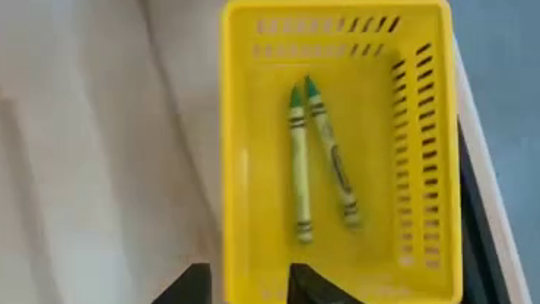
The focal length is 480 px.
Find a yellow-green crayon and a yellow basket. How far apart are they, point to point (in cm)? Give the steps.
Yellow-green crayon: at (318, 110), depth: about 27.4 cm
Yellow basket: at (369, 44), depth: about 26.1 cm
Offset in the image plane: about 4.2 cm
Depth offset = 27.4 - 26.1 = 1.3 cm
Total distance = sqrt(offset in the image plane^2 + depth offset^2) = sqrt(4.2^2 + 1.3^2) = 4.4 cm
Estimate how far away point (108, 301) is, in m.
0.28
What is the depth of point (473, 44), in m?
1.11
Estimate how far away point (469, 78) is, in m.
1.11
